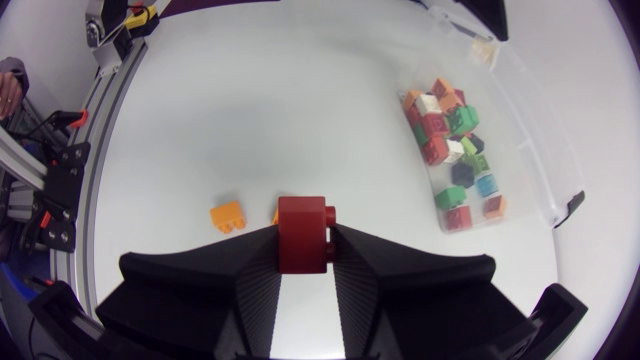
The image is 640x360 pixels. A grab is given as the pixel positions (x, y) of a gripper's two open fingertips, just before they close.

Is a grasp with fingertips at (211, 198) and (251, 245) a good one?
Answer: Yes

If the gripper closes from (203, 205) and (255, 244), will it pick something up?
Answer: Yes

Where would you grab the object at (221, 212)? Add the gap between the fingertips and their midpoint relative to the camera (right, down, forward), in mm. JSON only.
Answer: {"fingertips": [[225, 201], [237, 240]], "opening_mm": 46, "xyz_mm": [-87, 57, 232]}

